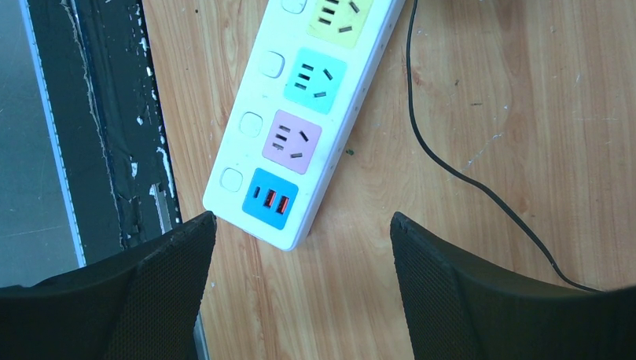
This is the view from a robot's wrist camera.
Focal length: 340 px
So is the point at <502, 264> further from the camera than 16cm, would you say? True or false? true
